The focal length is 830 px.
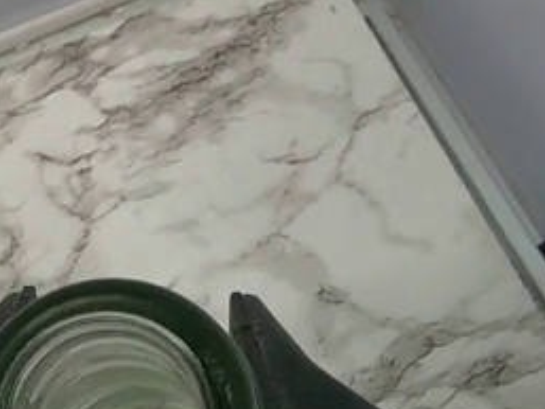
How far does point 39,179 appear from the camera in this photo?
1.318ft

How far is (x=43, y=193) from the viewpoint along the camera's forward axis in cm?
39.9

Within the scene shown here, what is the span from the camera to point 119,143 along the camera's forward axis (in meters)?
0.412

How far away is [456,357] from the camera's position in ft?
1.279

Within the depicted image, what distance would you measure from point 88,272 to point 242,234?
0.249 feet

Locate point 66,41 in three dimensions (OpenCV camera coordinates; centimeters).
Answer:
(-10.9, -8.6, 43.0)

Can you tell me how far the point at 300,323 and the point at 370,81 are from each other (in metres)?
0.132

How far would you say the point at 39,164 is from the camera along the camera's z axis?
15.92 inches

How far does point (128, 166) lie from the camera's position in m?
0.408

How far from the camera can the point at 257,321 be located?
13.1 centimetres

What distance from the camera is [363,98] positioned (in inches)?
16.99

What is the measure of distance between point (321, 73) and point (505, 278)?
0.136m

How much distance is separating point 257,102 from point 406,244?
0.335 feet

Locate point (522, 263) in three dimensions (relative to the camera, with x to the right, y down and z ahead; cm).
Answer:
(11.9, 2.9, 41.7)

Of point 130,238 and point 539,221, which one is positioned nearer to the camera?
point 130,238

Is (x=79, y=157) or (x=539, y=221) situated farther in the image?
(x=539, y=221)

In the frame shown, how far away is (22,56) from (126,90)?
5.9 cm

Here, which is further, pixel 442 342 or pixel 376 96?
pixel 376 96

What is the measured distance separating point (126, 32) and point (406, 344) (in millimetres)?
212

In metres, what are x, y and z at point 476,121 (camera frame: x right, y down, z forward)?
(0.104, -0.043, 0.448)

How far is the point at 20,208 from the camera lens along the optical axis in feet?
1.298
